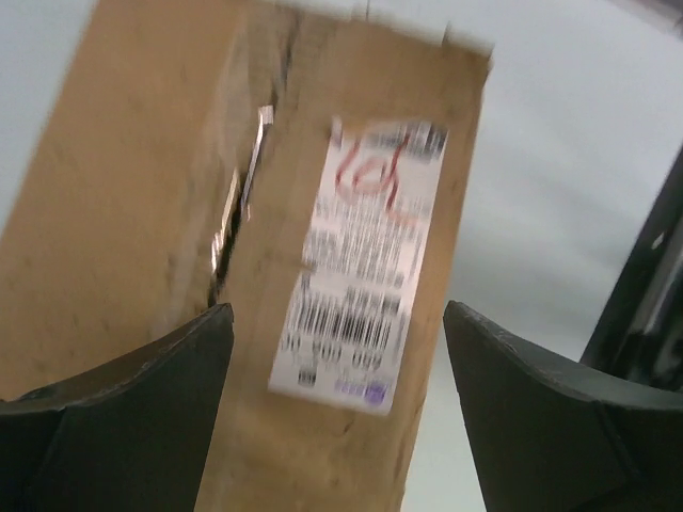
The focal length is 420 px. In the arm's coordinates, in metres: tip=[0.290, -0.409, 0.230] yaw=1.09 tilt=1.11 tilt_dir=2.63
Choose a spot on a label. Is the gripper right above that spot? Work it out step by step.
Label: at (363, 268)
Spot straight below the gripper: (339, 309)
Error right in the image ≈ 0.010 m
Error up in the image ≈ 0.017 m
Image right, in the arm's axes = (cos(yaw), sin(yaw)) = (cos(1.09), sin(1.09)) = (0.462, 0.887)
Image up, in the arm's axes = (-sin(yaw), cos(yaw)) = (-0.887, 0.462)
Move = error right × image right + error up × image up = 0.010 × (0.462, 0.887) + 0.017 × (-0.887, 0.462) = (-0.010, 0.017) m
Target = tip + move = (0.290, -0.409) + (-0.010, 0.017) = (0.280, -0.392) m
Length of the move = √((-0.010)² + 0.017²) = 0.01972 m
Lined up (within 0.02 m)? 0.01972 < 0.02, so yes
